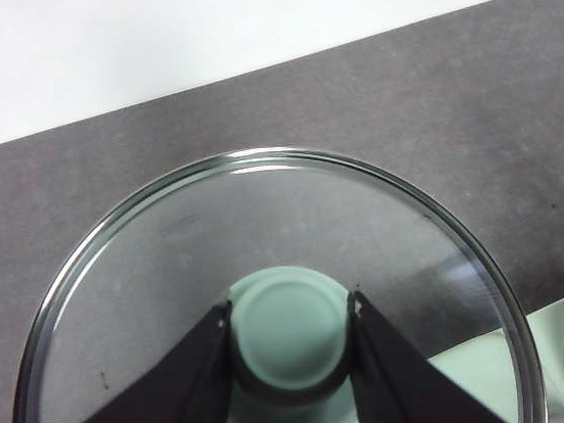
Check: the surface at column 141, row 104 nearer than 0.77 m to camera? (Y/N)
Y
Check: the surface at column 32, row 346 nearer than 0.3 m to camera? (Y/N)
Y
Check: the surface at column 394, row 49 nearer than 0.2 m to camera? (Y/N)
N
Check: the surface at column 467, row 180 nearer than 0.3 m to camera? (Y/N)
N
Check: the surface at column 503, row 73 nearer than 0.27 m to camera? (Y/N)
N
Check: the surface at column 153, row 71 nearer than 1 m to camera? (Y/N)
Y
